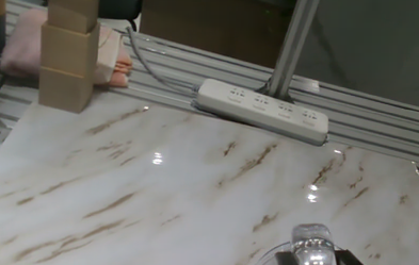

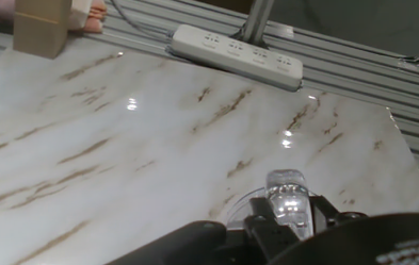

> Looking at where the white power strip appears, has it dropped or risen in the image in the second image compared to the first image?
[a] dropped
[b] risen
[b]
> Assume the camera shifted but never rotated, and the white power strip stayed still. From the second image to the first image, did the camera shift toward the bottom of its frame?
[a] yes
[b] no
[b]
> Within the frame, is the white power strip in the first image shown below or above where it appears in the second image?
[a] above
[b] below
[b]
